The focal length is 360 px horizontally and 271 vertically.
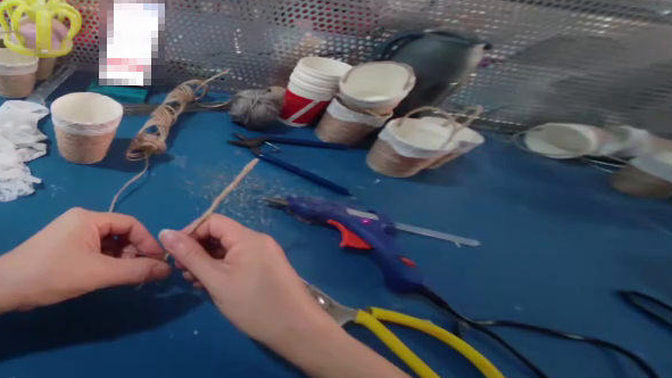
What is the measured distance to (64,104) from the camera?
0.278 m

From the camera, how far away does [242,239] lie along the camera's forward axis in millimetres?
243

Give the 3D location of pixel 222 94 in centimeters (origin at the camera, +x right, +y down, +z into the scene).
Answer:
(-15.0, -19.2, 55.9)

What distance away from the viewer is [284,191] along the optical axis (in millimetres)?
441

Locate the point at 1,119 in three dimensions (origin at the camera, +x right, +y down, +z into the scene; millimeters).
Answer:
(-326, -89, 278)

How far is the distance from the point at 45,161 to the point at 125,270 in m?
0.218

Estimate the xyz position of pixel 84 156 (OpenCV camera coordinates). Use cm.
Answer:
(-23.3, -3.5, 31.3)

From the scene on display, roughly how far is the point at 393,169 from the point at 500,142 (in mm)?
304

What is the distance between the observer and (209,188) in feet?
1.271

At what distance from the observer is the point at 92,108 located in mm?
294

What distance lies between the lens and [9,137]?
275 mm

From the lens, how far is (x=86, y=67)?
1.537 ft

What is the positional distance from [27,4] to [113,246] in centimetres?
42.6

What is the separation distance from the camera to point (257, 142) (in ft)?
1.636

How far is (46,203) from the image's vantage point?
271mm

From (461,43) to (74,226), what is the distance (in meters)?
0.533
